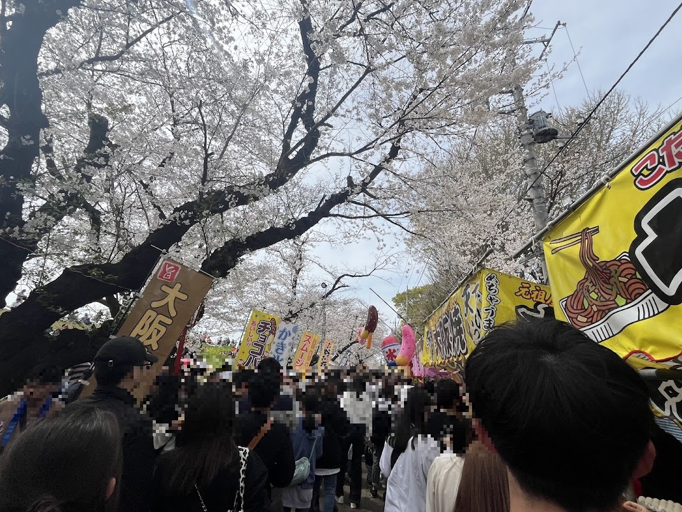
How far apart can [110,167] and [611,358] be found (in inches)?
332

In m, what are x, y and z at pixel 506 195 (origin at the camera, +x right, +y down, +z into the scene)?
(6.62, -2.41, 14.84)

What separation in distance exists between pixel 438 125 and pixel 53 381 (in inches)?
307

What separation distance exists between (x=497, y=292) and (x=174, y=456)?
4247mm

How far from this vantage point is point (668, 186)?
2059 mm

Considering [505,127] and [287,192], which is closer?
[287,192]

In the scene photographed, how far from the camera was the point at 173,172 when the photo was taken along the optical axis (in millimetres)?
8164

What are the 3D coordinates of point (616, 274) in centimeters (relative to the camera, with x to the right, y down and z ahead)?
(175, 12, 236)

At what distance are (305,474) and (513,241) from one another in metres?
13.1

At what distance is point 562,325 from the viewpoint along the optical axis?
109 centimetres

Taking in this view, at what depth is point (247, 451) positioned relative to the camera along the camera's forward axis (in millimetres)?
2400

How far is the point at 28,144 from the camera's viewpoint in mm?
5994

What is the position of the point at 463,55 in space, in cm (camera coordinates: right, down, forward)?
(243, -399, 735)

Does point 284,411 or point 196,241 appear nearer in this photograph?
point 284,411

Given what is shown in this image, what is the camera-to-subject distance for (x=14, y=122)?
19.3 feet

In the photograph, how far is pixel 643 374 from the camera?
234cm

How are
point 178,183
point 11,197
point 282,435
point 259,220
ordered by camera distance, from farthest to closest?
point 259,220 → point 178,183 → point 11,197 → point 282,435

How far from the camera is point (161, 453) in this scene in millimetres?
2616

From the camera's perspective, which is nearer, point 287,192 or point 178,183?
point 178,183

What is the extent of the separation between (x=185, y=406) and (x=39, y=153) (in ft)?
21.8

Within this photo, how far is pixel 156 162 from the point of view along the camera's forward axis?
8070 millimetres

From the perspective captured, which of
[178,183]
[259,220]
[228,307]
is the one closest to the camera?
[178,183]

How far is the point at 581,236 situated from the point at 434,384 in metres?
1.77
